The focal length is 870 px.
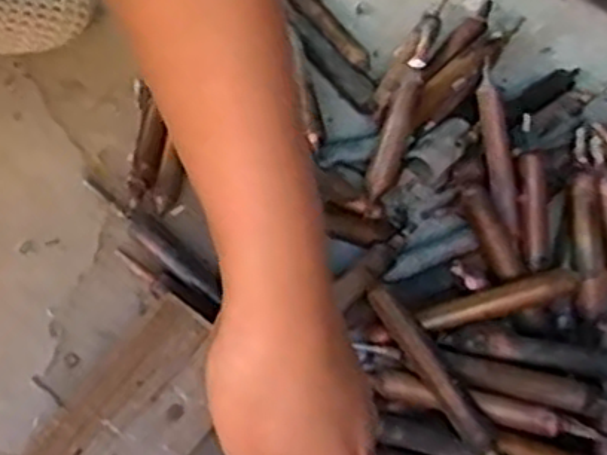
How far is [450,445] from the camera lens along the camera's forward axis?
58.2cm

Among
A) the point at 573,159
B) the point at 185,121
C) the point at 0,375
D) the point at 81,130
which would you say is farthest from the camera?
the point at 573,159

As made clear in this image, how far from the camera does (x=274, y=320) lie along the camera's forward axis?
0.345m

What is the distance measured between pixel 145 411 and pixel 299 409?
0.622ft

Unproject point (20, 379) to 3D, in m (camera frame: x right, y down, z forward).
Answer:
(-0.180, 0.100, 0.550)

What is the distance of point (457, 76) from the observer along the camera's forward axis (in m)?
0.680

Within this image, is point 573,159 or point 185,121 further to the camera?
point 573,159

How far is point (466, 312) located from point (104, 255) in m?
0.234

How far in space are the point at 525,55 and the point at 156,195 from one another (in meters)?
0.312

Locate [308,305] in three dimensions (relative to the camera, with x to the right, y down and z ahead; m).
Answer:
(0.000, 0.028, 0.345)

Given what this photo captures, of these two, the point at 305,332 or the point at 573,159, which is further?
the point at 573,159

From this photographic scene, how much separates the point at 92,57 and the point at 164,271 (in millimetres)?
178

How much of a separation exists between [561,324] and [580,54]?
214 millimetres

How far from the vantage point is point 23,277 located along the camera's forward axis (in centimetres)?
56.9

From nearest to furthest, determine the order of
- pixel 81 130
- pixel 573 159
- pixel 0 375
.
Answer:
pixel 0 375 < pixel 81 130 < pixel 573 159

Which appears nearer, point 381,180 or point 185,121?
point 185,121

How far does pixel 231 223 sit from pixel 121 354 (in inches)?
8.99

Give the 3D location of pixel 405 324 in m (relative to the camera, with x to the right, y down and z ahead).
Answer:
(0.056, 0.057, 0.590)

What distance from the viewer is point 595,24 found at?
0.756 m

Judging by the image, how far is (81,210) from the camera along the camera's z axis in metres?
0.599

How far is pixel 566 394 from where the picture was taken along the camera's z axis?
0.587 metres

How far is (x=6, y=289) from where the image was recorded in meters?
0.560

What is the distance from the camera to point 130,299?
59.2 centimetres
